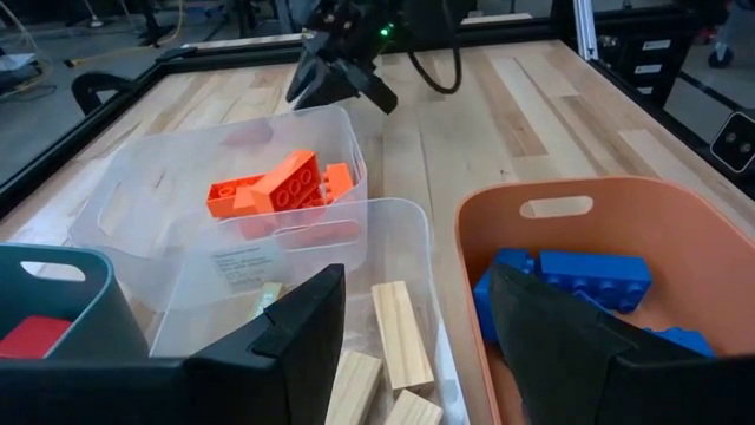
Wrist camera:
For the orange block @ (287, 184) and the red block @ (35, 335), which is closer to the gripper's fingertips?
orange block
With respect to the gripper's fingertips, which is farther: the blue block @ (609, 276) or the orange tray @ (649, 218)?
orange tray
